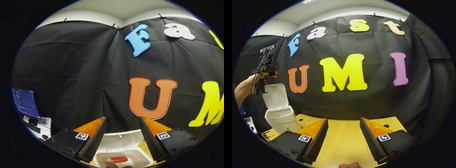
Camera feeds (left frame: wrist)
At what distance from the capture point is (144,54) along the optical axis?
439mm

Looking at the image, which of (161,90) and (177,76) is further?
(161,90)

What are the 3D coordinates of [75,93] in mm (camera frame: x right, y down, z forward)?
(-324, 91, 605)

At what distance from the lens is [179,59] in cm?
26.1

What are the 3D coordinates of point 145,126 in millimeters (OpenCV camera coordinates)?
(49, 76, 91)

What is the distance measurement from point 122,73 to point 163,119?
1.559 ft

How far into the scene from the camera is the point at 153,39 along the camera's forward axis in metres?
0.384

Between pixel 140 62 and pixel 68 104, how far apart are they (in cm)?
71.0

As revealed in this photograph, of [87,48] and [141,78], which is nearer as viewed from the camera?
[141,78]

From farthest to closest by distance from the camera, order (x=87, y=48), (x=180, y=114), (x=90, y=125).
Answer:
(x=87, y=48) → (x=180, y=114) → (x=90, y=125)

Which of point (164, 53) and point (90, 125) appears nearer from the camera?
point (90, 125)

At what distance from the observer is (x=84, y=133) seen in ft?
0.255

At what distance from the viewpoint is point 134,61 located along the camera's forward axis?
49.7 centimetres

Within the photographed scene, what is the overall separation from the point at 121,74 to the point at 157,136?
0.542 meters

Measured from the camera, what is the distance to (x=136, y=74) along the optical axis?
0.477 meters

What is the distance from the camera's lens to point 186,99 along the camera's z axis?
220 mm

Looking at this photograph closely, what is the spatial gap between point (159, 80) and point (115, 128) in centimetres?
67.6

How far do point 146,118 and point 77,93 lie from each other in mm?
620

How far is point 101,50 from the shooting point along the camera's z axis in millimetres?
659

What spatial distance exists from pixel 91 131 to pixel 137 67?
1.596 feet

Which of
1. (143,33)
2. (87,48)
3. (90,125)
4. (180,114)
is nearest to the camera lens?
(90,125)

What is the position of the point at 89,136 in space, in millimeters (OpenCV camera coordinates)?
(-33, 74, 68)

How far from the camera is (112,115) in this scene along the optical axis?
662mm
